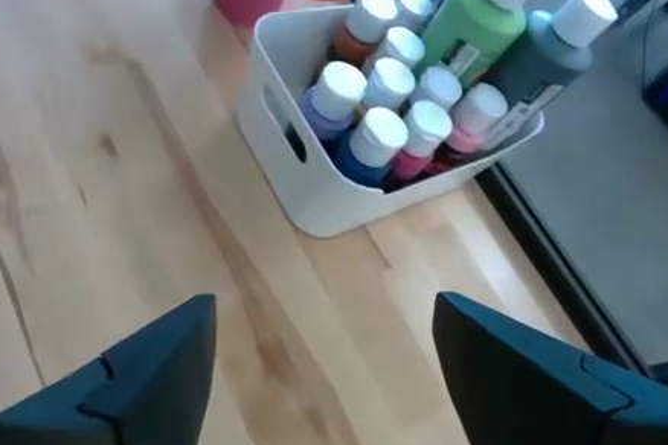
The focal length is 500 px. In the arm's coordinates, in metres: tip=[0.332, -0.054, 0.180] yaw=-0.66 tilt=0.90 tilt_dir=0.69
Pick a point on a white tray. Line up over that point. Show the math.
White tray: pixel (308, 162)
Going straight down, the gripper lands at: (215, 433)
Gap right in the picture ≈ 0.035 m
Gap up in the picture ≈ 0.145 m
Picture right, in the arm's axes = (cos(yaw), sin(yaw)) = (cos(-0.66), sin(-0.66)) = (0.790, -0.613)
Picture up, in the arm's axes = (-sin(yaw), cos(yaw)) = (0.613, 0.790)
Move = gap right · picture right + gap up · picture up = 0.035 · (0.790, -0.613) + 0.145 · (0.613, 0.790) = (0.117, 0.093) m
Target = tip + move = (0.332, -0.054) + (0.117, 0.093) = (0.449, 0.039) m
Distance to move = √(0.117² + 0.093²) = 0.149 m
Lined up to begin with (within 0.02 m)? 0.149 ≥ 0.02, so no
